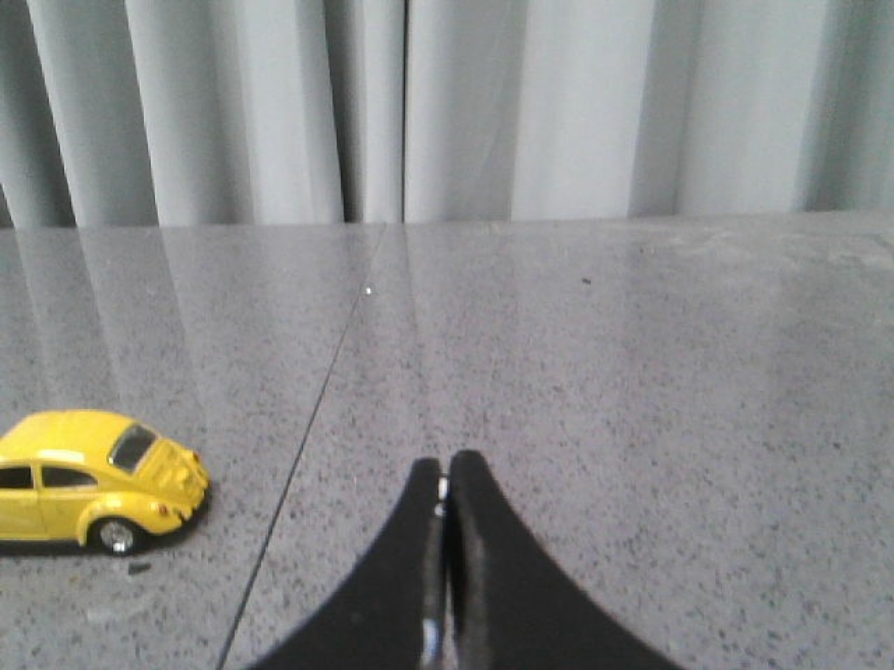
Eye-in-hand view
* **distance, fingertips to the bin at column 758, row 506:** not in view
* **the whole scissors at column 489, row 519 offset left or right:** not in this picture
